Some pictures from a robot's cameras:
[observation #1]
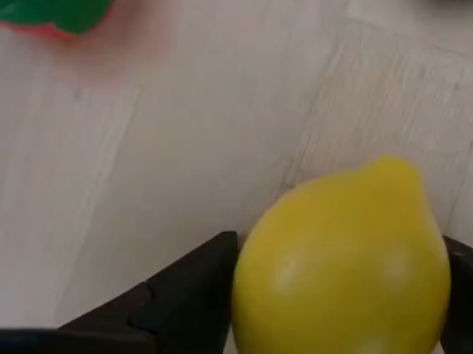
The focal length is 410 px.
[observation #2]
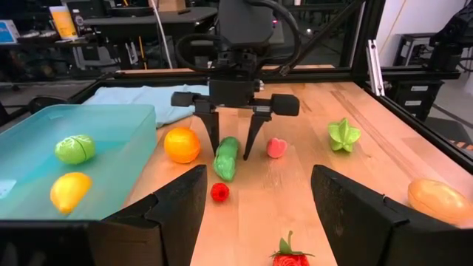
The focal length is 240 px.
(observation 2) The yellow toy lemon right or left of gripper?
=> left
